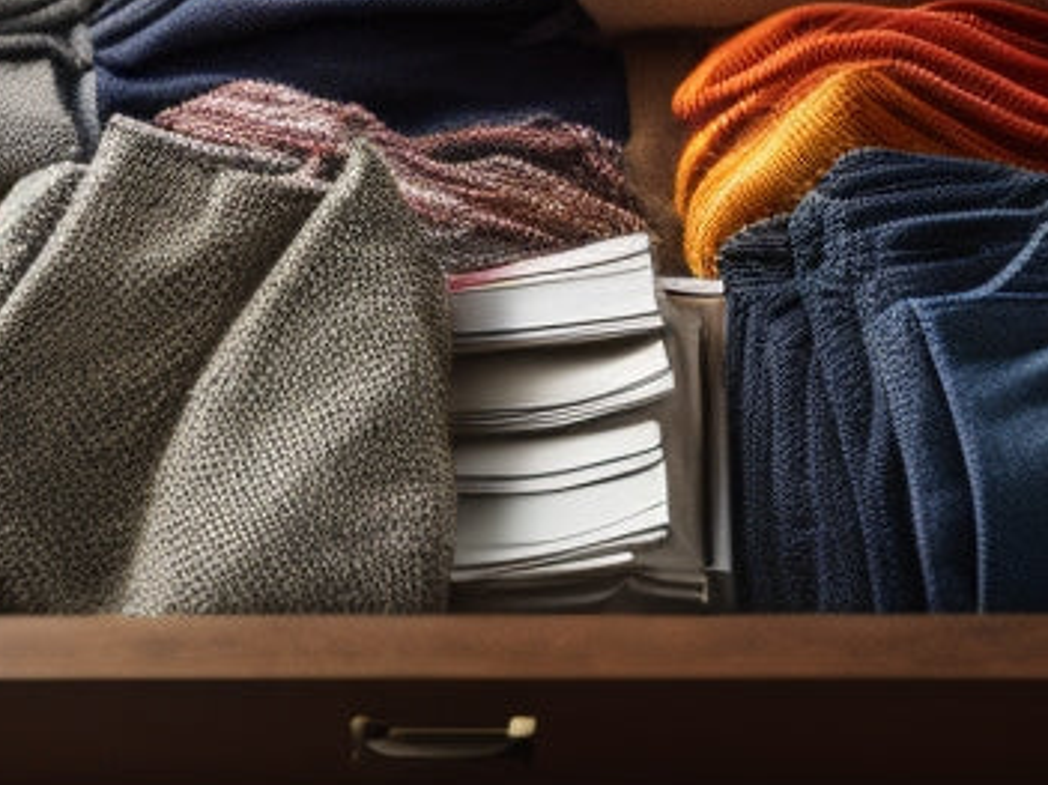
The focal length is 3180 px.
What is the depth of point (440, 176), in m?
1.363
